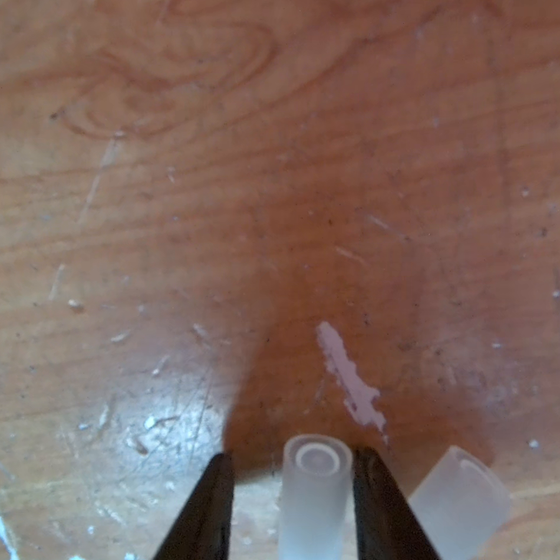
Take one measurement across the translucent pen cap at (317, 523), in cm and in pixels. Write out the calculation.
Actual span ≈ 1.4 cm
Edges: (278, 521), (343, 525)
Span in the image = √((343 − 278)² + (525 − 521)²) = 65 px
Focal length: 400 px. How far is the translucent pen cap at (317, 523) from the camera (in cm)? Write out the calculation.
Depth = focal length × actual span / span in the image = 400 × 1.4 / 65 = 8.6 cm
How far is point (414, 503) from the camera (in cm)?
9.2
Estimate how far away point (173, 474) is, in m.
0.101
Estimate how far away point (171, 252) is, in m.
0.088
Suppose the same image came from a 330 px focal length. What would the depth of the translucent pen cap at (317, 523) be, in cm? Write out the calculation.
Depth = focal length × actual span / span in the image = 330 × 1.4 / 65 = 7.1 cm
